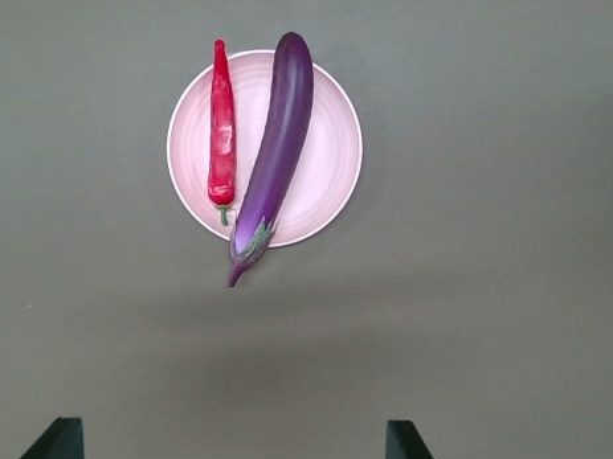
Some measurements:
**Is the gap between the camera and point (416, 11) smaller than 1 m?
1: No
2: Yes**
2

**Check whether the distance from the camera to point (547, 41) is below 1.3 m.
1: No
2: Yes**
2

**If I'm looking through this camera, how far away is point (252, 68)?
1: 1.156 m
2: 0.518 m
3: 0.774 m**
2

